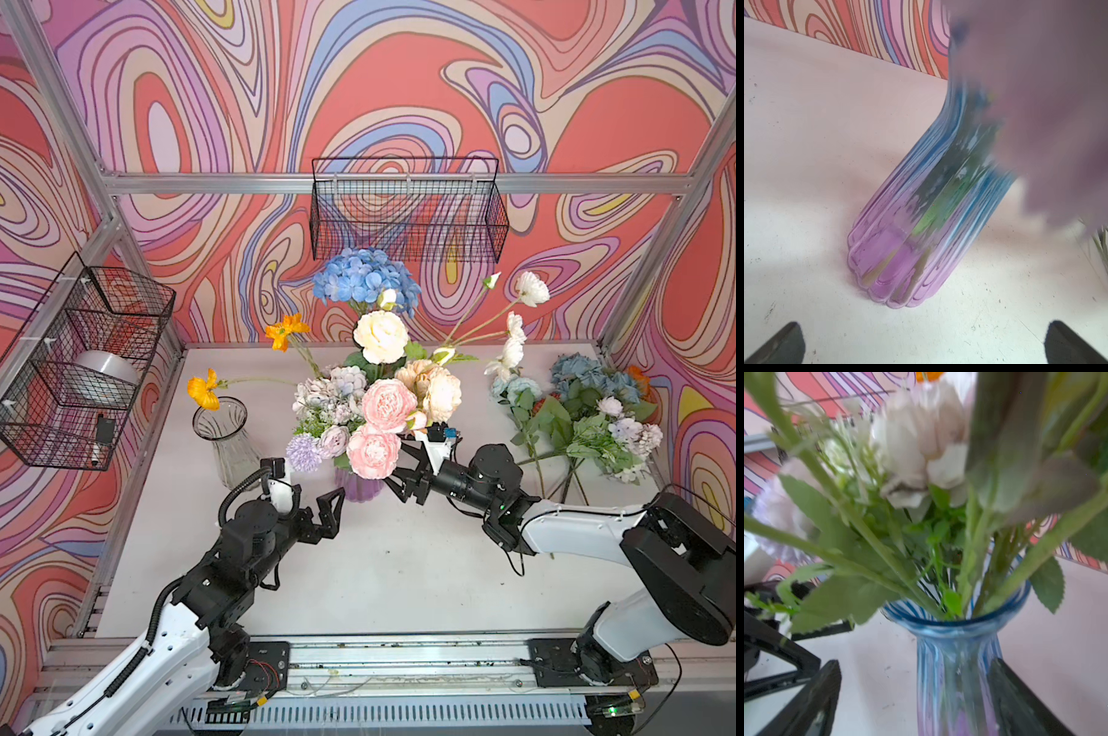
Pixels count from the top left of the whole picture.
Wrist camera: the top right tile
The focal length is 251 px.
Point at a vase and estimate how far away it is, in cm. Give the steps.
Location: (913, 246)
Edges: (892, 172), (981, 231)
Span in the image = sqrt((981 - 892)^2 + (231 - 172)^2) = 107 px
Physical span ≈ 7.5 cm
Depth = focal length * physical span / span in the image = 251 * 7.5 / 107 = 17.6 cm
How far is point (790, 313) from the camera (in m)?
0.209
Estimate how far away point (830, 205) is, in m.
0.282
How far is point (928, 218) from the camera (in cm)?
17.1
